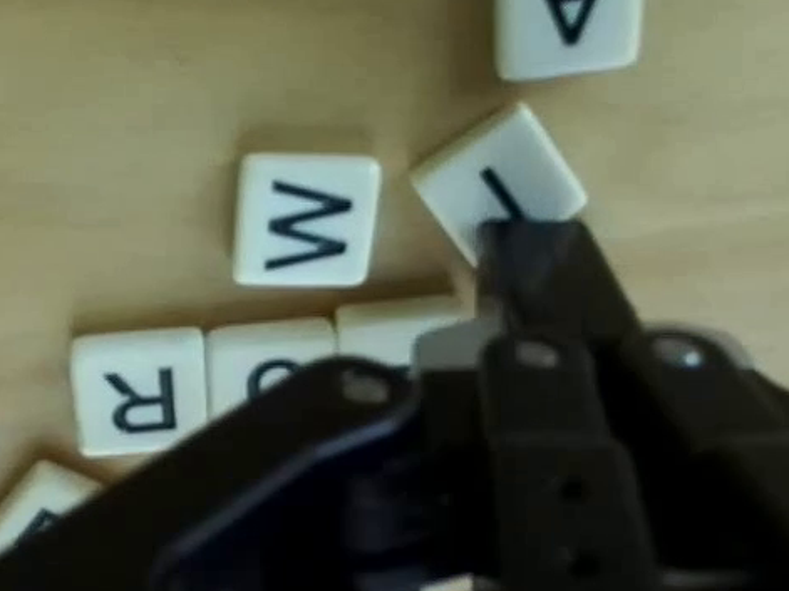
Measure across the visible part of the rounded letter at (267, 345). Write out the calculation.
True size ≈ 1.8 cm
Opposite edges: (209, 376), (323, 316)
Size in the image = √((323 − 209)² + (376 − 316)²) = 129 px
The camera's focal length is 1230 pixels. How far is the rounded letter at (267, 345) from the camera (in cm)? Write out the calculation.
Distance from the camera = focal length × true size ÷ size in the image = 1230 × 1.8 ÷ 129 = 17.2 cm
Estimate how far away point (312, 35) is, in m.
0.156
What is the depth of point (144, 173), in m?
0.161
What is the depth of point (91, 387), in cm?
17.1
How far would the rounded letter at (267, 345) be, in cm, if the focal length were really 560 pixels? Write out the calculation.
Distance from the camera = focal length × true size ÷ size in the image = 560 × 1.8 ÷ 129 = 7.8 cm
